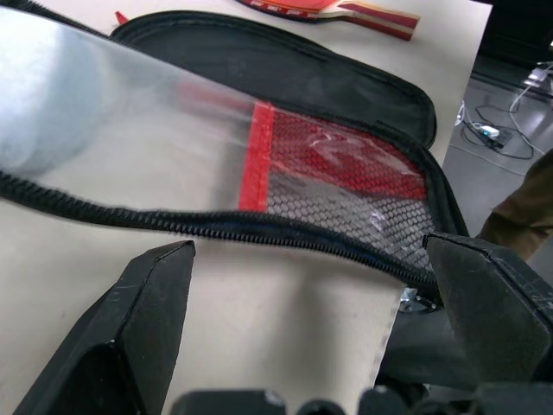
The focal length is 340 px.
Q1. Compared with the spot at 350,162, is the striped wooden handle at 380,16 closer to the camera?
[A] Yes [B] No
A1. [B] No

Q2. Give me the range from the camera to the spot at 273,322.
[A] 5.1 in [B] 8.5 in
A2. [A] 5.1 in

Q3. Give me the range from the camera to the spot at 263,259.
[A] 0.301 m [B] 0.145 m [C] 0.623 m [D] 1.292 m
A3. [B] 0.145 m

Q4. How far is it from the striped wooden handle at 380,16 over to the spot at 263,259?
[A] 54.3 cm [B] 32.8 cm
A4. [B] 32.8 cm

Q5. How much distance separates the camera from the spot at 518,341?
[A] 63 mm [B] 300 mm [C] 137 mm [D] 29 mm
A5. [A] 63 mm

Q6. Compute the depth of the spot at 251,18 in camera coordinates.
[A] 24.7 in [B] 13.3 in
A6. [B] 13.3 in

